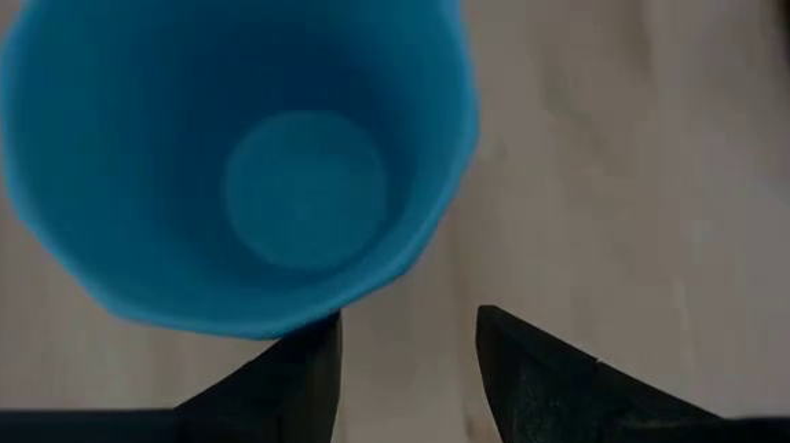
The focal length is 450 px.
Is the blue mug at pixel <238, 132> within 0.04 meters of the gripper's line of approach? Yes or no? No
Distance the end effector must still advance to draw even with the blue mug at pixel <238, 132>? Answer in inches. 2 inches
